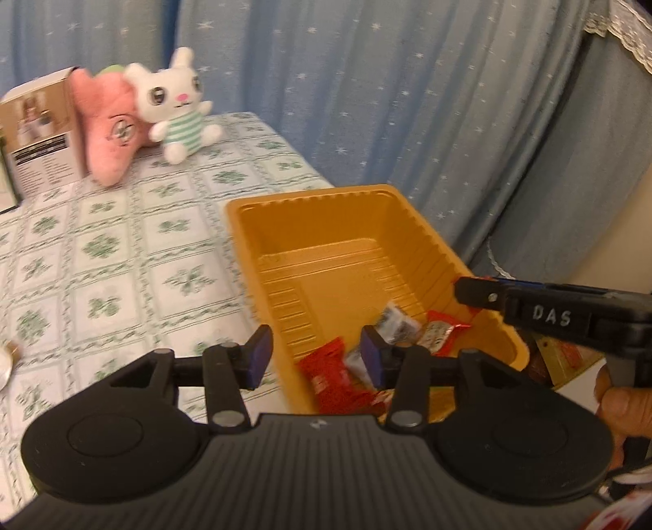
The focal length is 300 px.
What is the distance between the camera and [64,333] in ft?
0.745

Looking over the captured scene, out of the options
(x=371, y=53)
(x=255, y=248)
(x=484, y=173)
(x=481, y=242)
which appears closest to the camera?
(x=255, y=248)

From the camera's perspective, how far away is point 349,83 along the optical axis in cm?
72.3

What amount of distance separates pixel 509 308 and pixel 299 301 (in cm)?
22.2

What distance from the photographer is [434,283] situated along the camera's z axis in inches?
12.82

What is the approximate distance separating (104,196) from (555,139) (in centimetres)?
125.4

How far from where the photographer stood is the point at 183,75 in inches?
15.53

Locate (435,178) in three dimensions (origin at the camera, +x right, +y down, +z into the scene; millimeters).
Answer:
(436, -295, 1054)

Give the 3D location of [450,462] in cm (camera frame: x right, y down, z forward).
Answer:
(2.5, 3.9, 4.4)

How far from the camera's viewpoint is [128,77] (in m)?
0.354

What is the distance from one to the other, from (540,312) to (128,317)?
0.332 metres

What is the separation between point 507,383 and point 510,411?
0.020m

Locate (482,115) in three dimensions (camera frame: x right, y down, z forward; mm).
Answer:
(555, -480, 839)

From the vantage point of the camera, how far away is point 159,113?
391 millimetres

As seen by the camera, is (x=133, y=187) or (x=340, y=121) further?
(x=340, y=121)

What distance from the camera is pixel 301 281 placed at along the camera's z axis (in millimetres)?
338

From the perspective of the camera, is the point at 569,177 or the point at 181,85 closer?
the point at 181,85

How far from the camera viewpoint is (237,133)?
570 millimetres

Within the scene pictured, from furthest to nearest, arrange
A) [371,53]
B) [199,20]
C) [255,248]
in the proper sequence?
[371,53] > [199,20] > [255,248]

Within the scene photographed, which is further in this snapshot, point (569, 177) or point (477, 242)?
point (477, 242)

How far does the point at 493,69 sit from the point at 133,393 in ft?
3.644

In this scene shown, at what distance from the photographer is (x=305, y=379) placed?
0.803 ft

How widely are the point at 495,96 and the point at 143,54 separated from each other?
101.6cm
